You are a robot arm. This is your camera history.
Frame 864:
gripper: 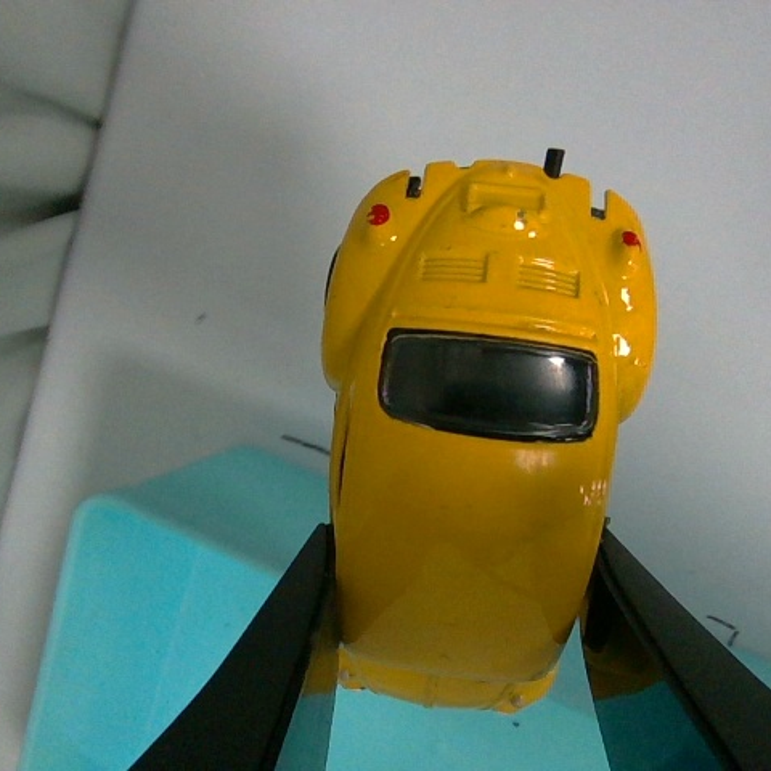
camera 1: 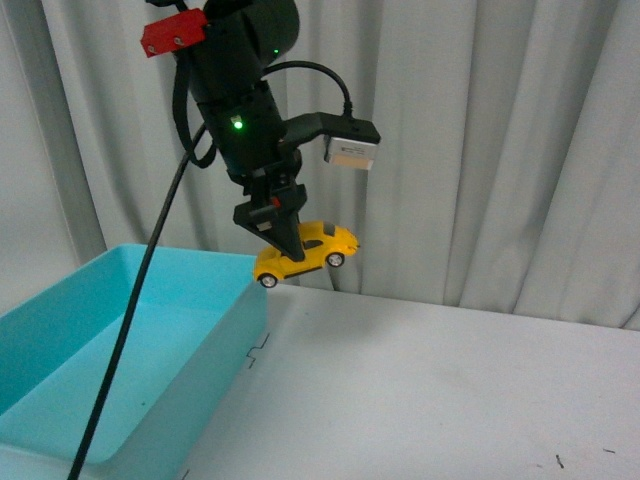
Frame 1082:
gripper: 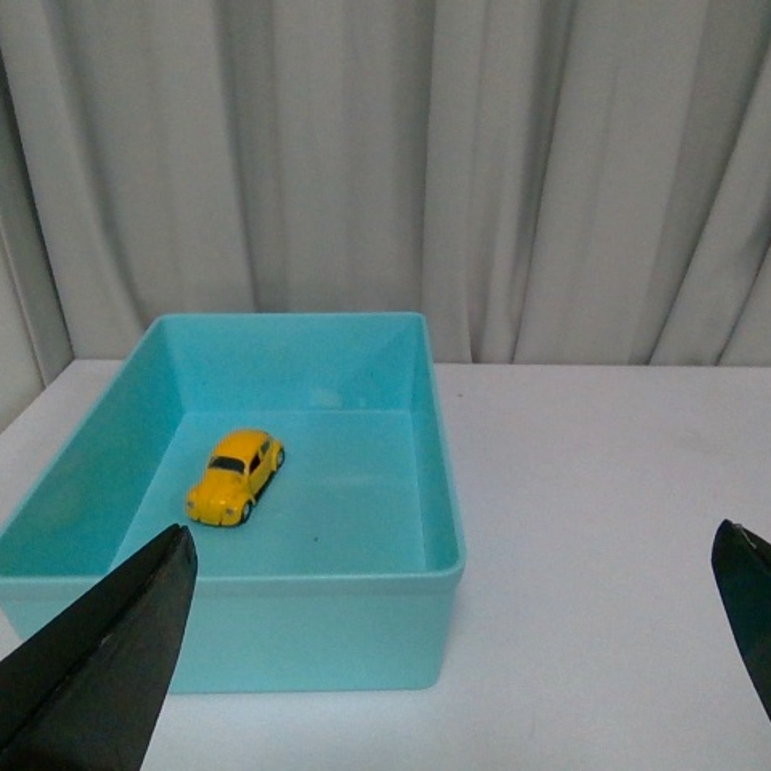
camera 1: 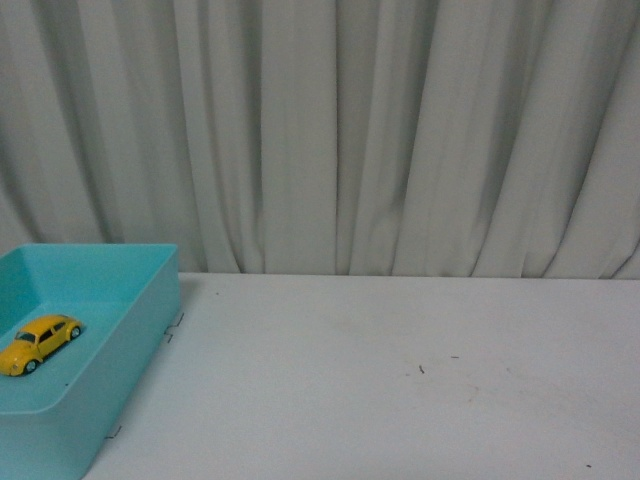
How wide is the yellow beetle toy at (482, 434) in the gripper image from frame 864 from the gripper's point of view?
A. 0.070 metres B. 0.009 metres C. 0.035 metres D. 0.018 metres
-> C
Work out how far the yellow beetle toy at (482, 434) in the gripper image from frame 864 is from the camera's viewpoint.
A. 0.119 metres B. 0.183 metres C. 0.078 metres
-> C
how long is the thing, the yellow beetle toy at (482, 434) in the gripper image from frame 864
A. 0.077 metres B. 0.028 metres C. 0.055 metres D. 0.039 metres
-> A
